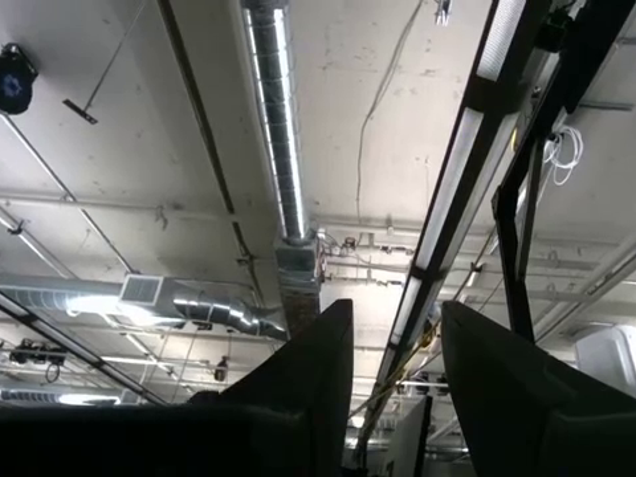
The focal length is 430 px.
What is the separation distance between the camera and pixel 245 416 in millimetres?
37

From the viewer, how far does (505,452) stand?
67 millimetres

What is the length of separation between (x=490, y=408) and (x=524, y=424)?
0.47 inches

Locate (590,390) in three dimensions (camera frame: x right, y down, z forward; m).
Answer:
(0.040, 0.022, 0.058)

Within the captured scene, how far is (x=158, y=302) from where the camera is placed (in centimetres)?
335.5

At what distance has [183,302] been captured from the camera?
339.7 centimetres

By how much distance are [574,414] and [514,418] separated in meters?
0.014

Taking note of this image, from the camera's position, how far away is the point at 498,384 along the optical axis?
0.069 metres

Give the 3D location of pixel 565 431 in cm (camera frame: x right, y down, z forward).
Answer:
(3.1, 2.4, 5.1)

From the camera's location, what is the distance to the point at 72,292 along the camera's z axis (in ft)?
11.271

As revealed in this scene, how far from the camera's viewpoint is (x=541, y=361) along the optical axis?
0.221 feet

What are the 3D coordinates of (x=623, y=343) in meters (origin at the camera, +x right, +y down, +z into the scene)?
(2.434, 0.841, 3.164)

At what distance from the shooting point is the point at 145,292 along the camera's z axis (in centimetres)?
338.6

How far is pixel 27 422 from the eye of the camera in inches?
1.47
